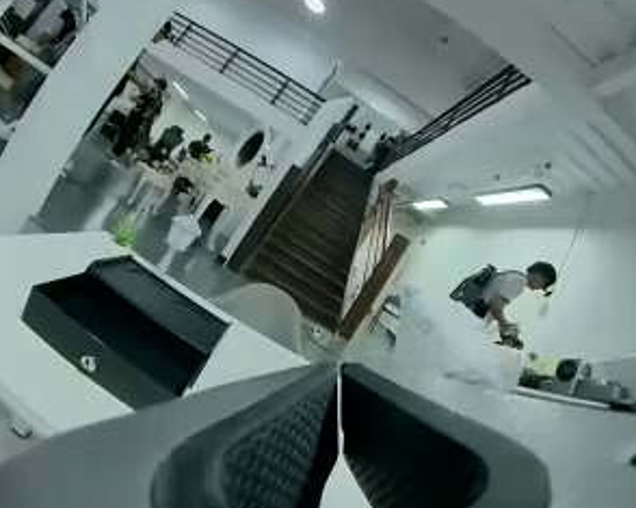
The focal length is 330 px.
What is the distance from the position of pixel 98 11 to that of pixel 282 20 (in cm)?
658.7

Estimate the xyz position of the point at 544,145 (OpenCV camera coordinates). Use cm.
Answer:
(205.6, -93.4, 248.3)

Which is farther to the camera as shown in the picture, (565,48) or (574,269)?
(574,269)

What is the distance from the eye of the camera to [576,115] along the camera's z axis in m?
1.684

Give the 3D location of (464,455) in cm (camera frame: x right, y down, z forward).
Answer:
(3.4, 4.9, 7.0)

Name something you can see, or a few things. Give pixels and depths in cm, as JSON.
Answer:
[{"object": "box", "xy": [122, 318], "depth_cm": 47.9}]

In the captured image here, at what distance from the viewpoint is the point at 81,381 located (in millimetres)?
354

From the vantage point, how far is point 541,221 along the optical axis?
3.119 m

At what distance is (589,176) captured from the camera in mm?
2447

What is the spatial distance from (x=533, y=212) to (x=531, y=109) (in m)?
1.629

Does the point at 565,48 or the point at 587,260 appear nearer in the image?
the point at 565,48

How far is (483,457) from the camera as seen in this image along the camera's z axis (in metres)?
0.067

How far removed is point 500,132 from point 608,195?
1.214 m

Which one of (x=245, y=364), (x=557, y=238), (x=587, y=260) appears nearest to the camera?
(x=245, y=364)

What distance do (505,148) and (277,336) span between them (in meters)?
2.904

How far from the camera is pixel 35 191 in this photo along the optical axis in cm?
140.3

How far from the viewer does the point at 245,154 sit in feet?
12.350

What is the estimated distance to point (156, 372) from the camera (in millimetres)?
452
